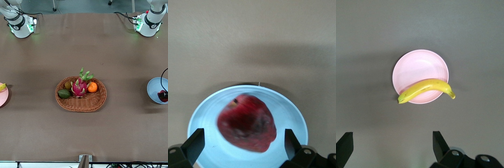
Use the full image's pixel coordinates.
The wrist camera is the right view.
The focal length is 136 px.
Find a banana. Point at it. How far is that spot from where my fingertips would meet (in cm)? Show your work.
Where the fingertips would meet: pixel (393, 133), depth ≈ 16.4 cm
Banana: pixel (425, 89), depth ≈ 46.6 cm
Ahead = object depth − fingertip depth = 46.6 − 16.4 = 30.2 cm
Right of the fingertips ≈ 9.3 cm
Down from the fingertips ≈ -4.3 cm
Total distance = √(ahead² + right² + down²) = √(30.2² + 9.3² + (-4.3)²) = 31.9 cm
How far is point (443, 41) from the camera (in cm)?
46.3
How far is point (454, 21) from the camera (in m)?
0.442
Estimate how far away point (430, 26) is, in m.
0.450
